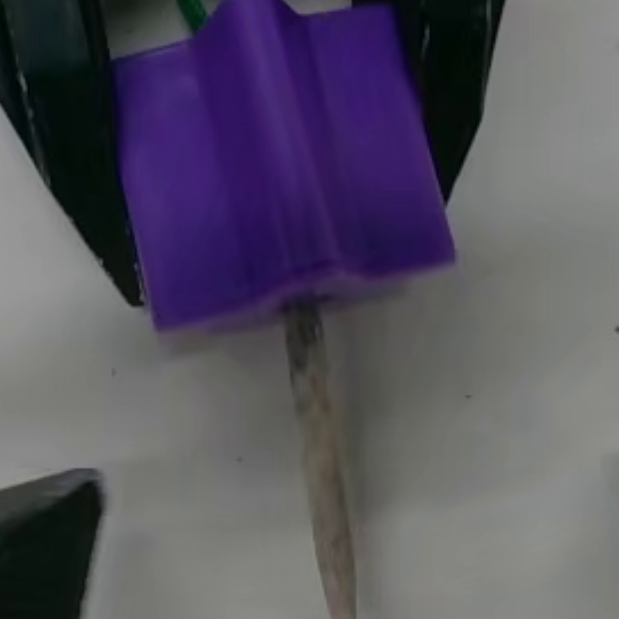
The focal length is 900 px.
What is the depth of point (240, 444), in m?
0.111
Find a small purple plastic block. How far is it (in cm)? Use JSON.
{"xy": [279, 181], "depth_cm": 8.7}
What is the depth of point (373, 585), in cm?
11.3
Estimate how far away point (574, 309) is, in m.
0.117
